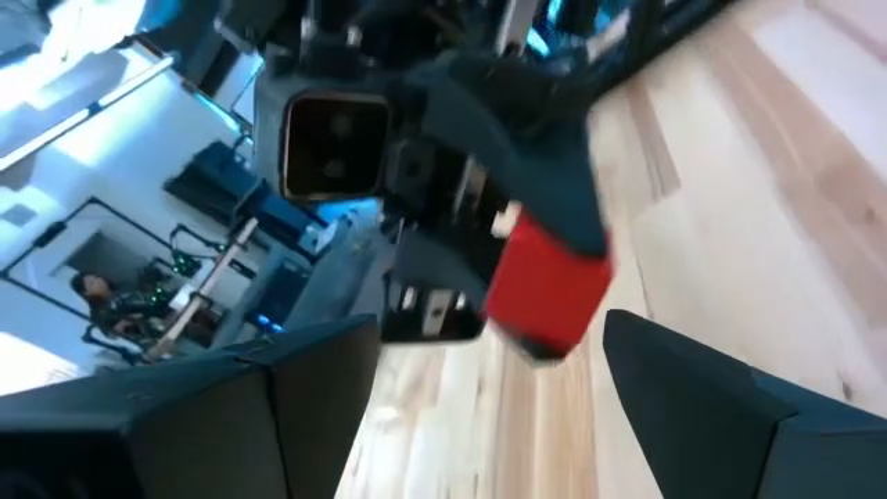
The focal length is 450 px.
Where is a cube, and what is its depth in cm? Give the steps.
Pixel: (550, 289)
Opposite edges: (498, 266), (592, 316)
Apparent span = √((592 − 498)² + (316 − 266)²) = 106 px
Physical span ≈ 3.1 cm
Depth = focal length × physical span ÷ apparent span = 450 × 3.1 ÷ 106 = 13.2 cm
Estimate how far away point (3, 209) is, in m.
3.366
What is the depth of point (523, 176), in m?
0.141
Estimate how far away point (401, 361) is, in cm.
48.9
